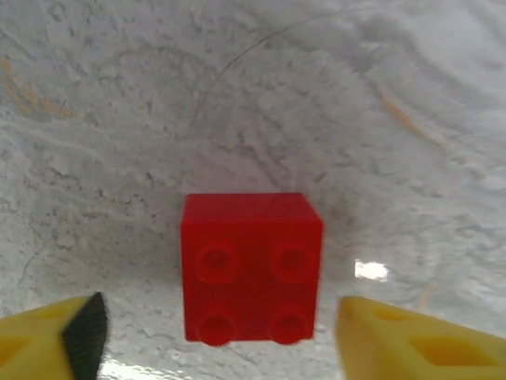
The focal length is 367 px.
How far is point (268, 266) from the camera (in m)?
0.08
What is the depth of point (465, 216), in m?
0.10
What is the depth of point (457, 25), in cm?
8.6
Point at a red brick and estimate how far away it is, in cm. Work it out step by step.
Position in the image: (251, 268)
Edges: (252, 194), (253, 340)
Span in pixels = sqrt((253 - 252)^2 + (340 - 194)^2) = 146 px
Actual span ≈ 3.6 cm
Distance from the camera = focal length * actual span / span in pixels = 367 * 3.6 / 146 = 9.0 cm
